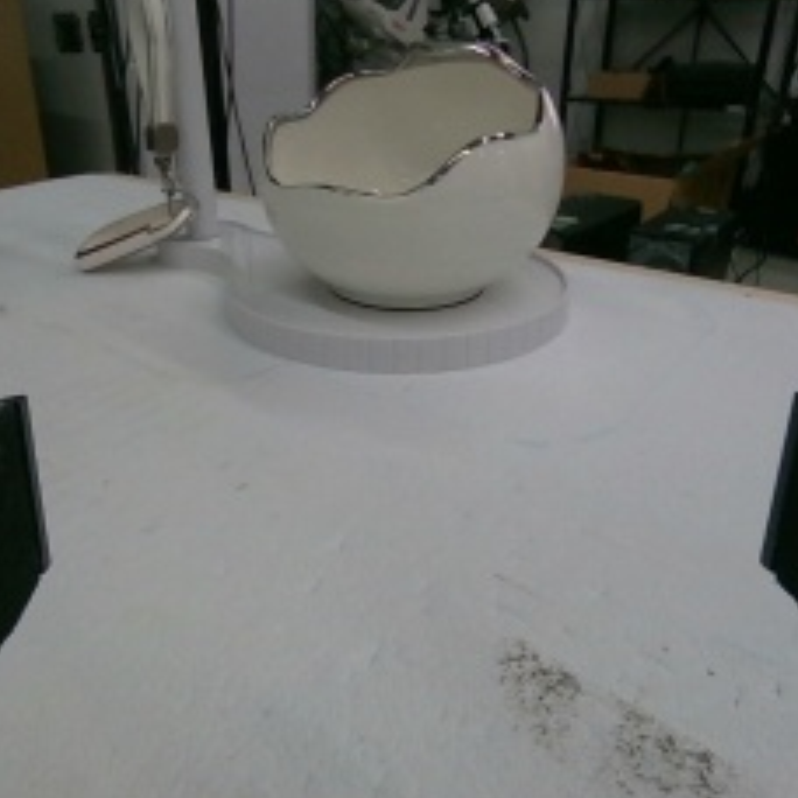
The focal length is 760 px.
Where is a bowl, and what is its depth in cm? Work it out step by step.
Position in the image: (397, 211)
Endpoints: (278, 235), (557, 132)
Apparent size = √((557 − 278)² + (235 − 132)²) = 297 px
Actual size ≈ 12.1 cm
Distance = focal length × actual size ÷ apparent size = 760 × 12.1 ÷ 297 = 31.0 cm
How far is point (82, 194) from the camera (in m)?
0.659
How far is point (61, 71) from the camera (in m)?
2.027
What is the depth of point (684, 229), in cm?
166.6
